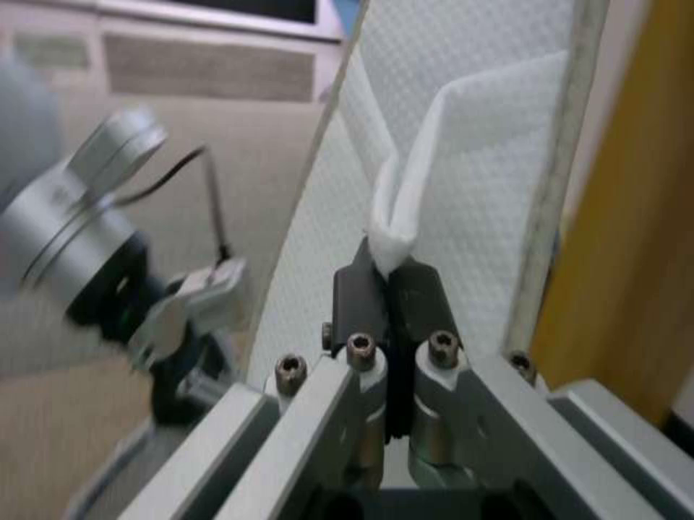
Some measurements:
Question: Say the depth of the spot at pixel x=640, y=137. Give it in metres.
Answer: 0.262 metres

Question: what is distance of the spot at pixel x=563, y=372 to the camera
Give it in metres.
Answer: 0.351 metres

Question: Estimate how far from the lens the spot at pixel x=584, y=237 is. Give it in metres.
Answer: 0.299 metres

